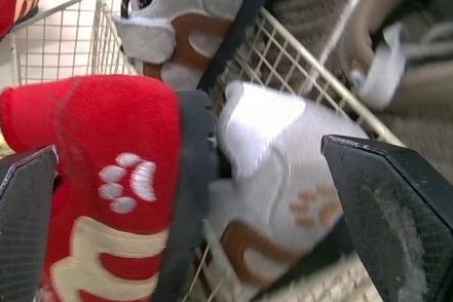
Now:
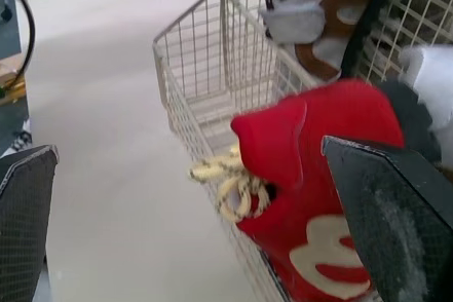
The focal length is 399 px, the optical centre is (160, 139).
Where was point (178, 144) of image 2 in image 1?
hidden
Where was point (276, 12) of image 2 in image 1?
[128, 21]
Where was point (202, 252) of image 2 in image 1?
hidden
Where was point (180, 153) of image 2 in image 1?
hidden
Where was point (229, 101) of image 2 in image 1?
hidden
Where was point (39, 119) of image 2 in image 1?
out of view
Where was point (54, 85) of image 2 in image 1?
out of view
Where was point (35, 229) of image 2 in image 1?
on the gripper
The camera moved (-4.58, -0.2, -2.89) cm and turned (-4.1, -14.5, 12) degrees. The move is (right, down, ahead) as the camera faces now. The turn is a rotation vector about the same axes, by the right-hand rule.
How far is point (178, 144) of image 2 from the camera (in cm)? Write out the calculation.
Match in image 1: hidden, so can't triangulate
Depth ≈ 41.2 cm
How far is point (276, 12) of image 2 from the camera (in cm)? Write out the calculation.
Match in image 1: (128, 21)
Lens distortion: small
Without the rotation = (128, 21) rotated by (4.1, 14.5, -12) degrees = (202, -12)
Disparity in x = 202 − 276 = -74 px
Pixels from centre = 202 − 160 = 42 px
Depth = (focal length × move right − pixels from centre × move ahead) / disparity = (399 × (-4.58) − 42 × (-2.89)) / (-74) = (-1827.42 − (-121.38)) / (-74) = -1706.04 / (-74) = 23.1 cm
